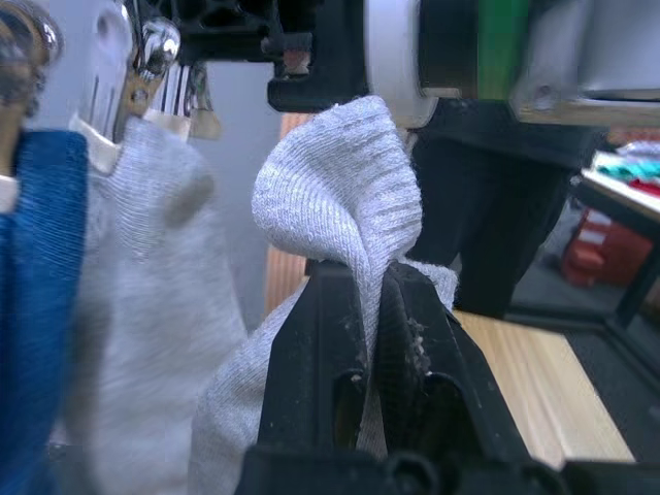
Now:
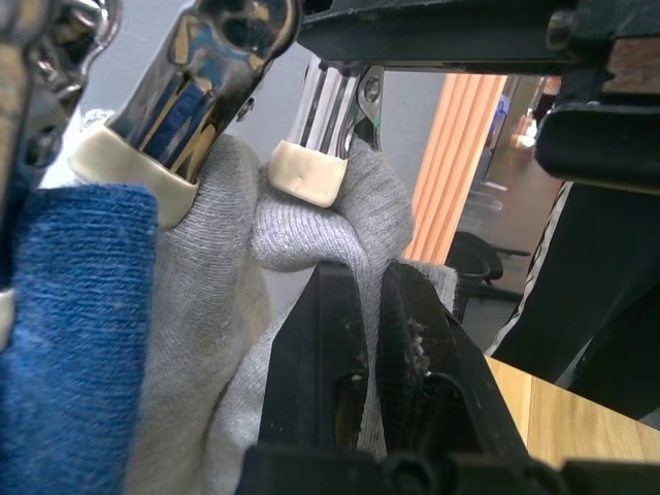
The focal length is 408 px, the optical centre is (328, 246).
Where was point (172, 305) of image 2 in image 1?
[107, 229]
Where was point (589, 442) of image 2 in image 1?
hidden
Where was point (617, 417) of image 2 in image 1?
hidden
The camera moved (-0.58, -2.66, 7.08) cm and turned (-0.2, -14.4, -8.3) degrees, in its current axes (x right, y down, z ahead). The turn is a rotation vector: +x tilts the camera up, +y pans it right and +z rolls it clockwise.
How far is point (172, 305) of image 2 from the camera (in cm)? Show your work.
Same point in image 1: (107, 229)
Lens distortion: small
With the camera's turn undone = (107, 229) rotated by (0.2, 14.4, 8.3) degrees = (230, 207)
Parallax in y = 207 - 305 = -98 px
Pixels from centre = 207 - 246 = -39 px
Depth = (focal length * move down - pixels from centre * move ahead) / parallax = (408 * (-2.66) - (-39) * 7.08) / (-98) = (-1085.28 - (-276.12)) / (-98) = -809.16 / (-98) = 8.3 cm
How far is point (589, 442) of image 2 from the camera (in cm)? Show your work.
Same point in image 1: hidden, so can't triangulate
Depth: about 34.0 cm
